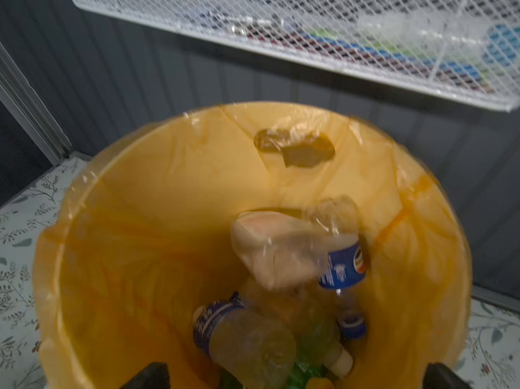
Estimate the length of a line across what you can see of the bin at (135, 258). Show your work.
True size ≈ 24.3 cm
Edges: (33, 287), (471, 281)
Size in pixels = √((471 - 33)² + (287 - 281)²) = 438 px
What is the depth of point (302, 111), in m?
0.257
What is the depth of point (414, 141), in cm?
35.3
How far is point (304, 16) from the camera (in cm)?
21.2
